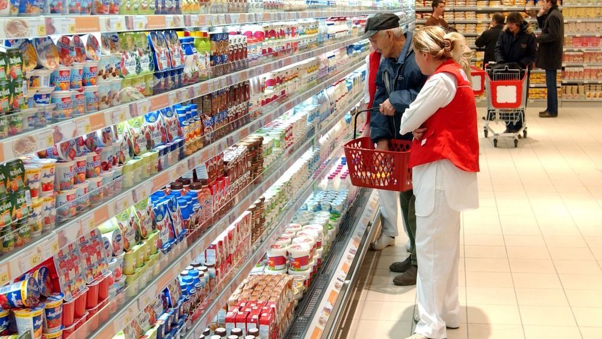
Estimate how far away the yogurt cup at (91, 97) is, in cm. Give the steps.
Edges: (90, 86), (92, 111)
True span ≈ 6.9 cm
Span in the image = √((92 − 90)² + (111 − 86)²) = 25 px
Focal length ≈ 700 px
Distance = focal length × true span / span in the image = 700 × 6.9 / 25 = 193.2 cm
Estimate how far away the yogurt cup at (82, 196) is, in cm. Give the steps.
Edges: (81, 182), (83, 211)
True span ≈ 7.5 cm
Span in the image = √((83 − 81)² + (211 − 182)²) = 29 px
Distance = focal length × true span / span in the image = 700 × 7.5 / 29 = 181.0 cm
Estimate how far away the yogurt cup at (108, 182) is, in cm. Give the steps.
Edges: (108, 171), (108, 195)
True span ≈ 7.0 cm
Span in the image = 195 − 171 = 24 px
Distance = focal length × true span / span in the image = 700 × 7.0 / 24 = 204.2 cm
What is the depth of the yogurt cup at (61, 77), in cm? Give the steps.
Edges: (60, 66), (60, 90)
True span ≈ 6.2 cm
Span in the image = 90 − 66 = 24 px
Distance = focal length × true span / span in the image = 700 × 6.2 / 24 = 180.8 cm
